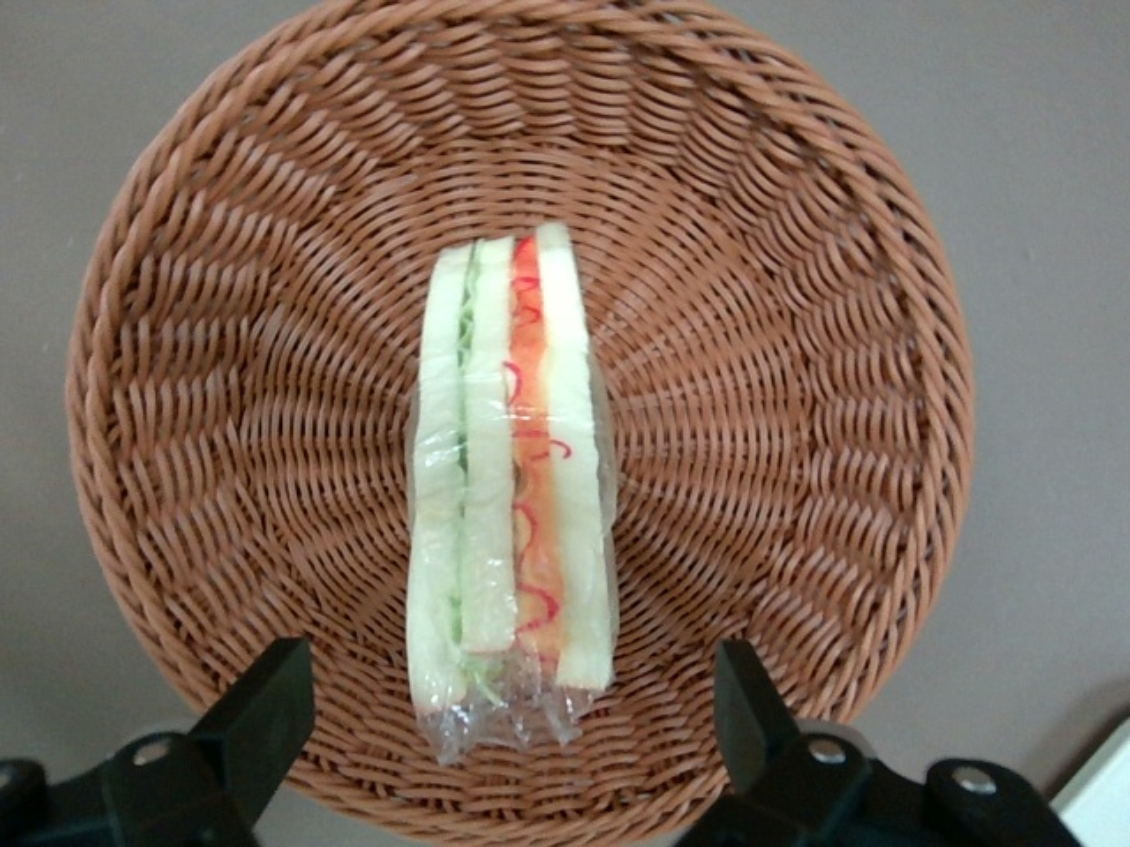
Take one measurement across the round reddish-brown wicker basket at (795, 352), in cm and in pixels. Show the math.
Physical span ≈ 29.1 cm
Edges: (69, 423), (971, 423)
Span in pixels = 971 - 69 = 902 px
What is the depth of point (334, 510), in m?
0.270
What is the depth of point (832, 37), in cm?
24.8
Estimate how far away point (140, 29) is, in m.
0.252
